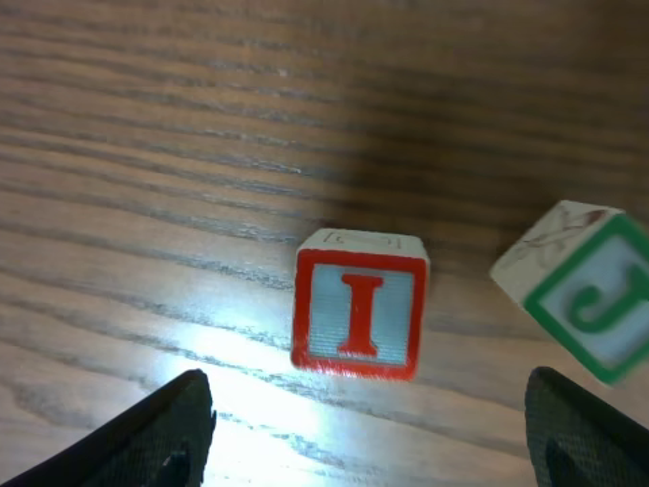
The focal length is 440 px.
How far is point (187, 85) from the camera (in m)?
0.12
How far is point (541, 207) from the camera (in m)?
0.12
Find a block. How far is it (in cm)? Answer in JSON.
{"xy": [587, 272], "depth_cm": 9.6}
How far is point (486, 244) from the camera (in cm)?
12.7
